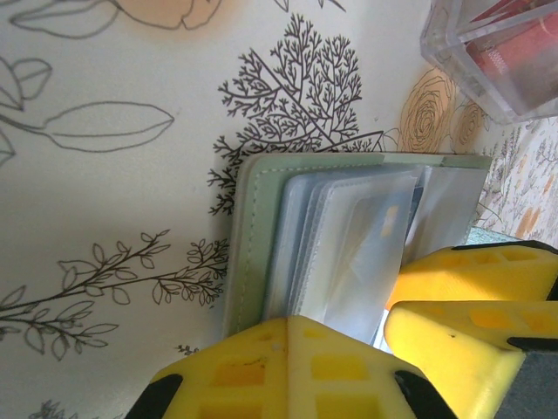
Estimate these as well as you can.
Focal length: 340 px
Input: What's the range from the camera to the surface at column 265, row 45?
A. 71 millimeters B. 45 millimeters C. 29 millimeters
Output: A
Input: From where the camera sits, does the surface at column 385, row 298 lie nearer than the surface at column 203, row 106?
A. Yes B. No
Output: B
Input: Is the surface at column 225, row 131 at a shallower depth than the surface at column 438, row 311?
A. No B. Yes
Output: B
